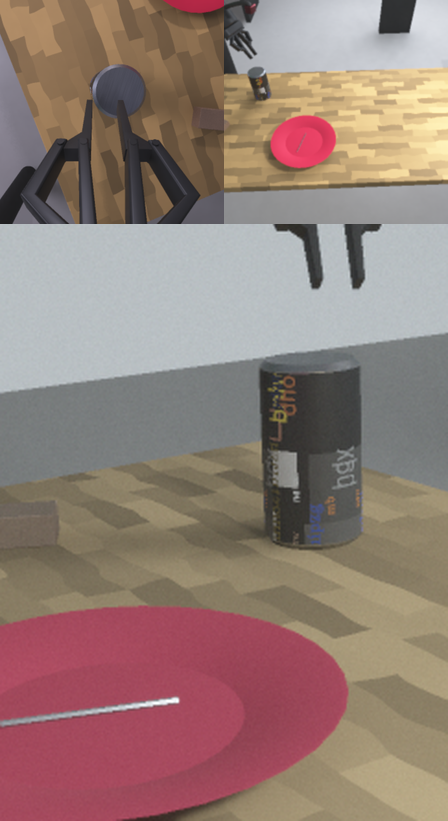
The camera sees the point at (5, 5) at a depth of 27 cm.
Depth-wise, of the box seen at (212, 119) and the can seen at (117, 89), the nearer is the can.
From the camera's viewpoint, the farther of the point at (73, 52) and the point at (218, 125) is the point at (218, 125).
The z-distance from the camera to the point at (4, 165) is 92 cm.
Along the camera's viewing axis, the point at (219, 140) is 38 cm out.
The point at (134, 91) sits 21 cm from the camera.
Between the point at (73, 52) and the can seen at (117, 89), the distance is 15 cm.
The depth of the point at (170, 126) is 36 cm.
